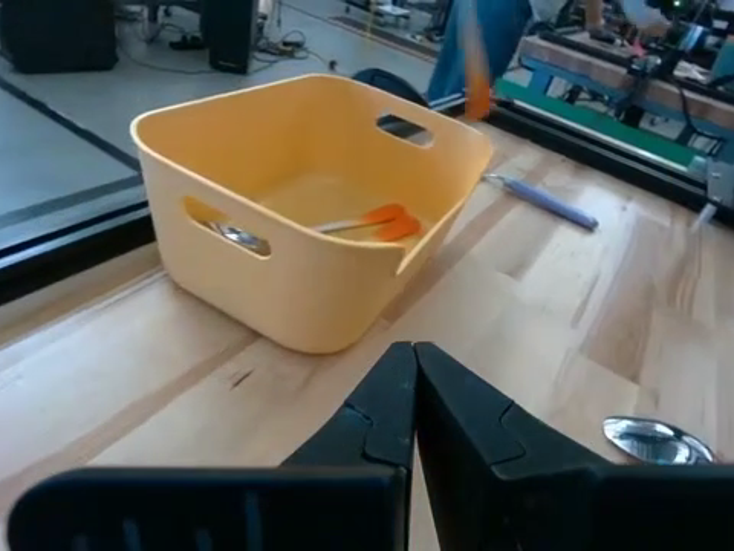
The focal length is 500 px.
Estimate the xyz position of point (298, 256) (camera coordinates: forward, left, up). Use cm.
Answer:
(20.5, 2.8, 0.8)

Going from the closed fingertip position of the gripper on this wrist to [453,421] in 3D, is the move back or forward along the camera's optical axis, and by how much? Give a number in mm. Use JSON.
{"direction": "back", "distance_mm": 37}

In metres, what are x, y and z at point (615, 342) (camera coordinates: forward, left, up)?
(0.319, -0.161, -0.043)

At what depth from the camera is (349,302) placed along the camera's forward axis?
225mm

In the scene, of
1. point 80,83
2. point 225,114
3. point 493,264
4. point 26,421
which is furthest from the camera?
point 80,83

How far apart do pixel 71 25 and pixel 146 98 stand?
52.8 centimetres

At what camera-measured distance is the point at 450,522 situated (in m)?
0.07

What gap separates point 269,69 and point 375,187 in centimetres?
349.8

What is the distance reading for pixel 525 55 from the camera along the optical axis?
1.59m

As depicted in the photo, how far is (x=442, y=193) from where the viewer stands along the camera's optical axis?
1.207 feet

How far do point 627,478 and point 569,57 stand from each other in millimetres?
1742

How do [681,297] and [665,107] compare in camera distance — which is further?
[665,107]

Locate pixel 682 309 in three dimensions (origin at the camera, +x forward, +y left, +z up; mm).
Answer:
(374, -241, -26)

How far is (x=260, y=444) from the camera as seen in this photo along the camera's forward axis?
202 mm

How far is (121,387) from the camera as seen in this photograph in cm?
20.8

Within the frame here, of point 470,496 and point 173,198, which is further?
point 173,198

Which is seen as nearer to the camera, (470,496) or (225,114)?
(470,496)

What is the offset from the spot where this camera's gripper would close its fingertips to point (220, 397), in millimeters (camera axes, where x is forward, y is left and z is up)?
(106, 74, -33)

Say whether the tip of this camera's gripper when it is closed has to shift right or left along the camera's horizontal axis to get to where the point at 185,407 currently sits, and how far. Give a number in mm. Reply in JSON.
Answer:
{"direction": "left", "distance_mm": 87}

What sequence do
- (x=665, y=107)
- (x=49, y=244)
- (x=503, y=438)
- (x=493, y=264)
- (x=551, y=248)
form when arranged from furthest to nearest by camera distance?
(x=665, y=107) → (x=551, y=248) → (x=493, y=264) → (x=49, y=244) → (x=503, y=438)

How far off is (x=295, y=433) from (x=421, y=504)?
0.193ft

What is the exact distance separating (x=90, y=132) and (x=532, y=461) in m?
2.58

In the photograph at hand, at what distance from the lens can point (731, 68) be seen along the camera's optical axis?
1.62 m

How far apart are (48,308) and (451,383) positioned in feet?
0.73

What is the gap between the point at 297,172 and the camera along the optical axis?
37.5cm

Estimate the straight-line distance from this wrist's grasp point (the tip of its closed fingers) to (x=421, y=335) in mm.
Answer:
172

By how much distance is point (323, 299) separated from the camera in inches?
8.70
